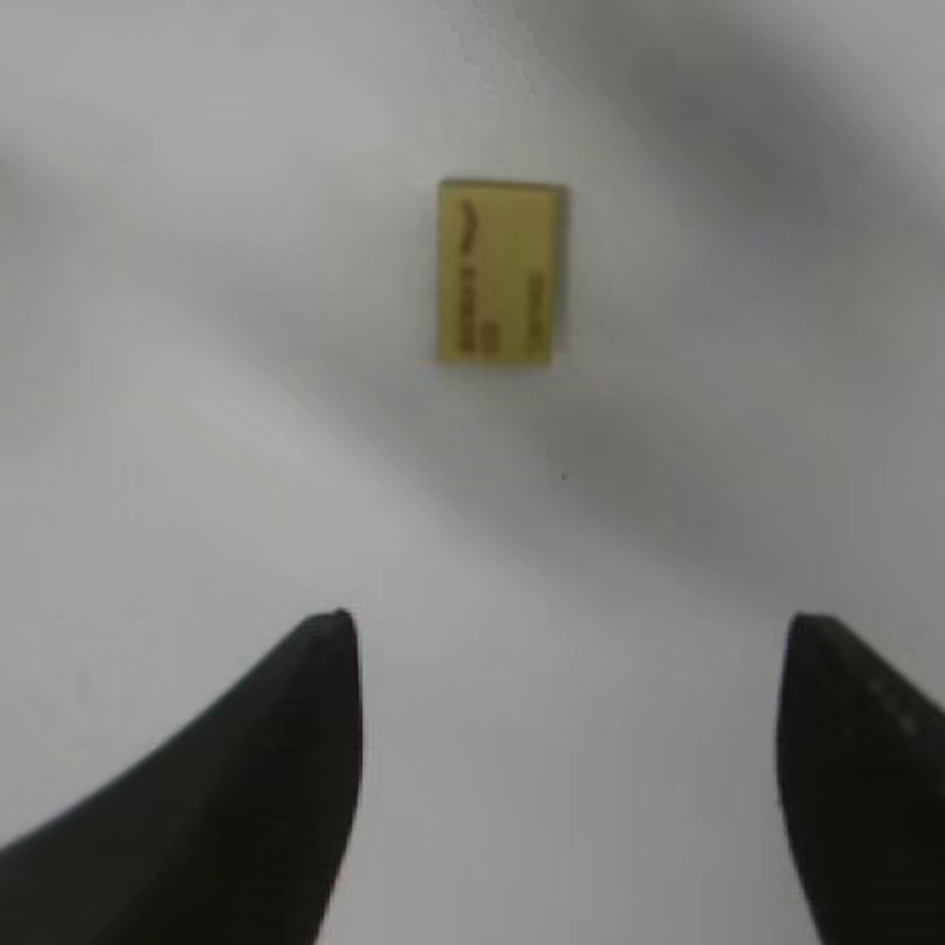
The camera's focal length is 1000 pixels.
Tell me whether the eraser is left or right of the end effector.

left

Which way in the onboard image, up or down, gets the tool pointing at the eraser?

up

